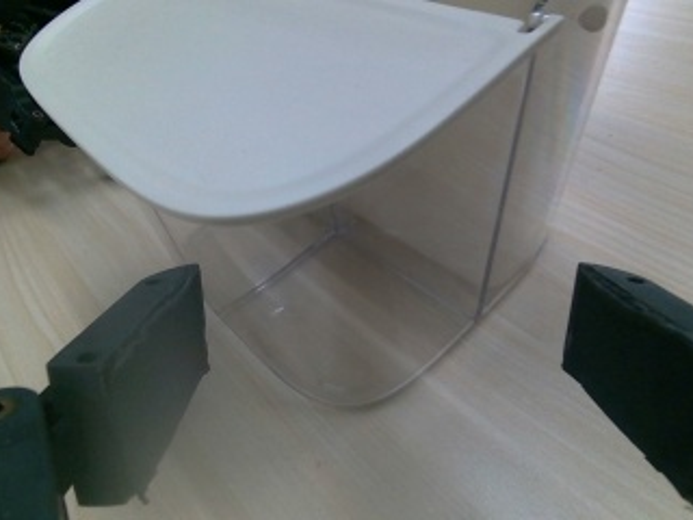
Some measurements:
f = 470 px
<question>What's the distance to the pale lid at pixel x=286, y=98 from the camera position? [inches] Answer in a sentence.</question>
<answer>The camera is separated from the pale lid at pixel x=286, y=98 by 4.5 in.</answer>
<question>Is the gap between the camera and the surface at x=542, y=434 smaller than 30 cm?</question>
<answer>yes</answer>
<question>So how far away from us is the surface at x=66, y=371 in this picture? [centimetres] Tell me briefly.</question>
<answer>The surface at x=66, y=371 is at a depth of 6.4 cm.</answer>
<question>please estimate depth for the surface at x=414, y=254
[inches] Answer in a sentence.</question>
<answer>Measured from the camera, the surface at x=414, y=254 is 9.1 in away.</answer>
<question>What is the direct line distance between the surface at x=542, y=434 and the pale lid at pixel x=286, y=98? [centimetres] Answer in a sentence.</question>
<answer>Measured in 3D, the distance from the surface at x=542, y=434 to the pale lid at pixel x=286, y=98 is 14.1 cm.</answer>
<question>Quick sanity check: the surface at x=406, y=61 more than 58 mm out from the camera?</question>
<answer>yes</answer>
